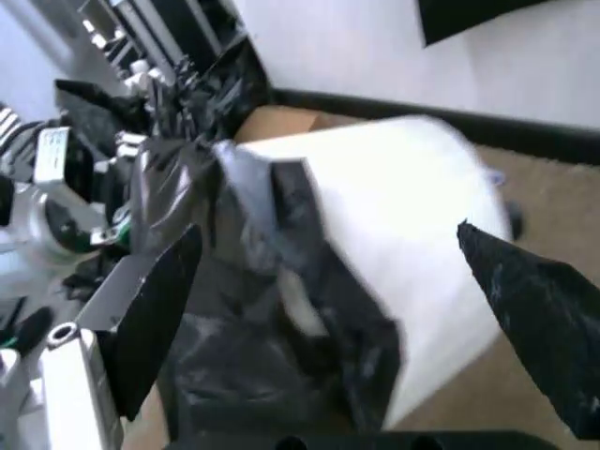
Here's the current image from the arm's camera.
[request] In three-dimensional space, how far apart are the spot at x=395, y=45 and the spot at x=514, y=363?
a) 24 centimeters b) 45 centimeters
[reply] b
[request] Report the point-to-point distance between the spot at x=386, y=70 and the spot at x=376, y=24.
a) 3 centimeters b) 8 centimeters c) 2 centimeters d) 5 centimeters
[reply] b
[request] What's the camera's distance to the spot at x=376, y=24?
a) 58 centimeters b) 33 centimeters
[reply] a
